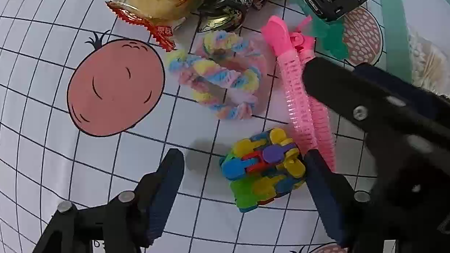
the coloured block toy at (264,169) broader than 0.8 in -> yes
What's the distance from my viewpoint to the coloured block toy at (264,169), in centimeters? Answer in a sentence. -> In camera coordinates, the coloured block toy at (264,169) has a depth of 10.9 cm.
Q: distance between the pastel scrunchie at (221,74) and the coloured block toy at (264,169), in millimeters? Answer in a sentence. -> From the pastel scrunchie at (221,74) to the coloured block toy at (264,169) it is 53 mm.
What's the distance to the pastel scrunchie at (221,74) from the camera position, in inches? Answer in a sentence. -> The pastel scrunchie at (221,74) sits 4.4 in from the camera.
